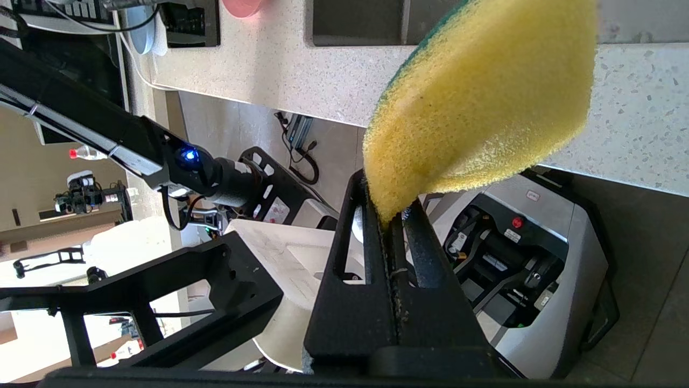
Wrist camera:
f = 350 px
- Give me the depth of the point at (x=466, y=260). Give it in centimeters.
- 101.6 cm
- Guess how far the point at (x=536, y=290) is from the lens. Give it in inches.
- 41.5 in
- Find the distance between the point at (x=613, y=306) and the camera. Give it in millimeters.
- 846 mm
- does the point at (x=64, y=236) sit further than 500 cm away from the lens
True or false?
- false
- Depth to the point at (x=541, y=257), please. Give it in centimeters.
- 97.9 cm
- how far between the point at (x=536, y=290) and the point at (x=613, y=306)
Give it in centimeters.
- 22.2 cm
